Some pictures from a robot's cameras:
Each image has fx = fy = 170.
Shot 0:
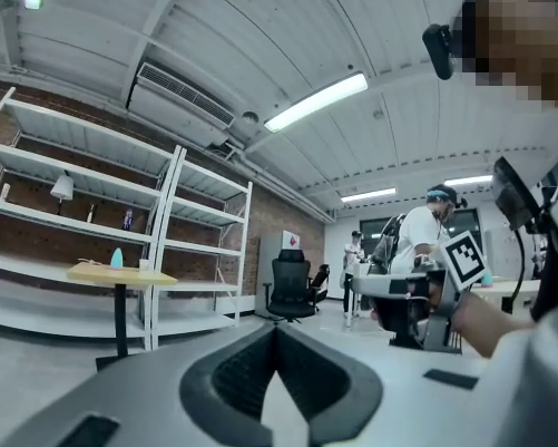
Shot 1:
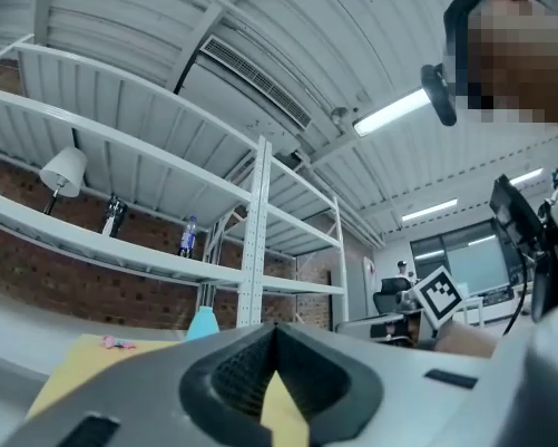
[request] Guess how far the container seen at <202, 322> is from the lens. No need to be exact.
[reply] 0.3 m
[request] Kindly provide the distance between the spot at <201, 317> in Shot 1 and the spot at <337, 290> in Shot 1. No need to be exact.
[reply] 1.2 m
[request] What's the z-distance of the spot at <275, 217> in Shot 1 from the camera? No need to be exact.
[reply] 1.0 m
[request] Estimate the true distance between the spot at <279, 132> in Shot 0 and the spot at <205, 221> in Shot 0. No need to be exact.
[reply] 1.6 m
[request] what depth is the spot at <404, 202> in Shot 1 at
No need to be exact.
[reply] 2.9 m
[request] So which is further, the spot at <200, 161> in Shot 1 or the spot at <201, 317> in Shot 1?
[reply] the spot at <200, 161> in Shot 1
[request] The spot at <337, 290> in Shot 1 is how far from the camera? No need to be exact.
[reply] 1.2 m
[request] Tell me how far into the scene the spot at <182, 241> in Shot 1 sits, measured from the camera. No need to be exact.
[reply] 0.7 m
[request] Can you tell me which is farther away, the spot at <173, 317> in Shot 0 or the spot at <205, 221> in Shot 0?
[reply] the spot at <205, 221> in Shot 0
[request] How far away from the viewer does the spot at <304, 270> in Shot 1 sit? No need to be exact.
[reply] 2.1 m
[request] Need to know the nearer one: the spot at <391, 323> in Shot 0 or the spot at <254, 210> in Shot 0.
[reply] the spot at <391, 323> in Shot 0
